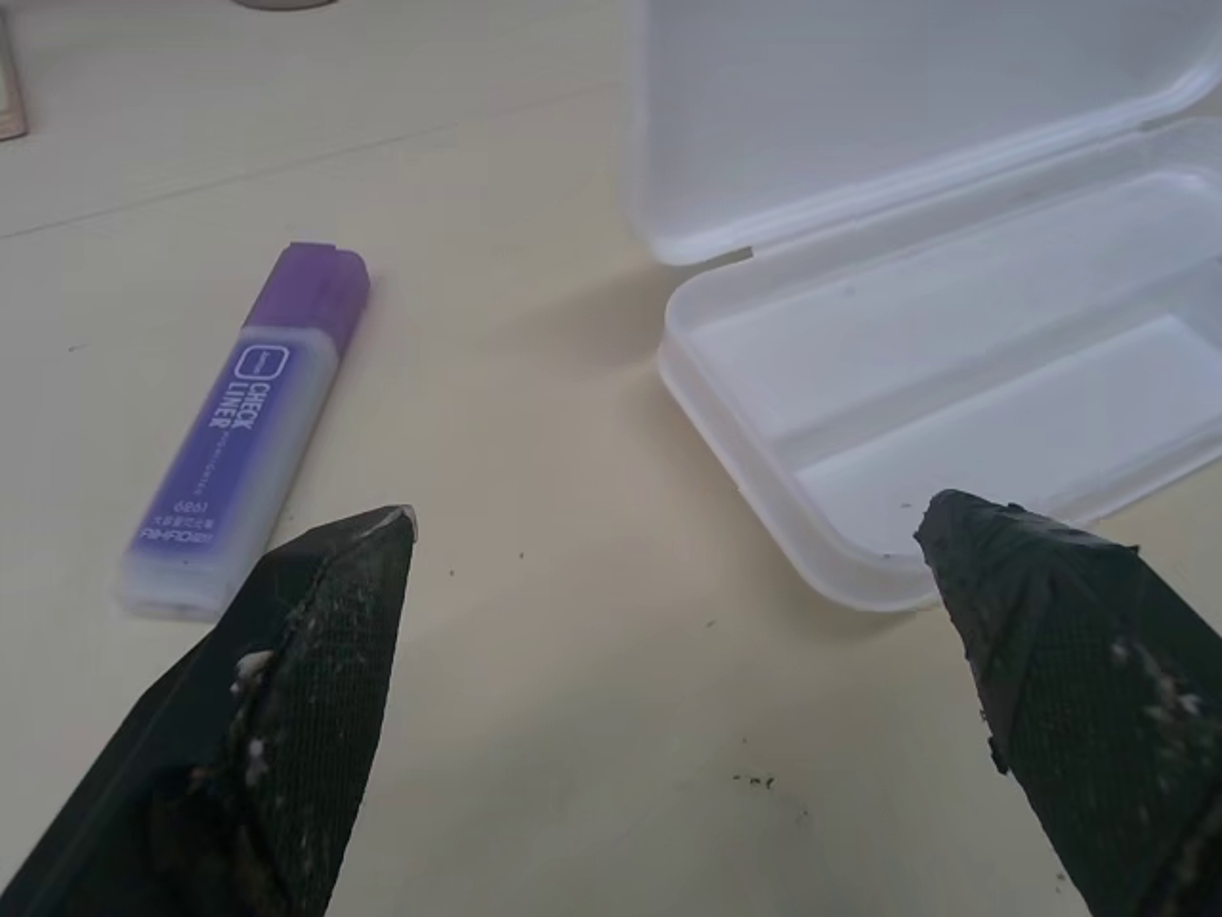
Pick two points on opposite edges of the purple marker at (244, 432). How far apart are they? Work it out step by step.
True size ≈ 2.5 cm
Edges: (201, 410), (296, 459)
Apparent size = √((296 - 201)² + (459 - 410)²) = 107 px
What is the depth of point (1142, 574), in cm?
7.0
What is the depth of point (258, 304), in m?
0.198
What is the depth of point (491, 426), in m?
0.188
